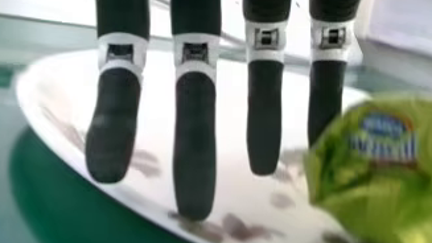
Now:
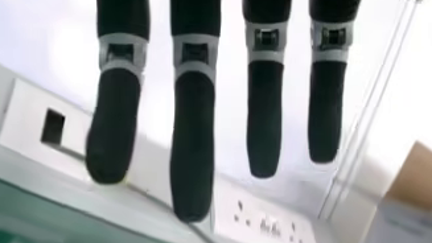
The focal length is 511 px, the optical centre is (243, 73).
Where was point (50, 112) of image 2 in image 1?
out of view
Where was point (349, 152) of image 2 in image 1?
out of view
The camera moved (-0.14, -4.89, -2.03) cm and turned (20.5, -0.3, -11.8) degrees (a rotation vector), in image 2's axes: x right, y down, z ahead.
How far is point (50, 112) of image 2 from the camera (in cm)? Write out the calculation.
Match in image 1: out of view, so can't triangulate
Depth by eye ≈ 49.1 cm
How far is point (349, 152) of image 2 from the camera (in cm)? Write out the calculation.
Match in image 1: out of view, so can't triangulate
Depth by eye ≈ 77.3 cm
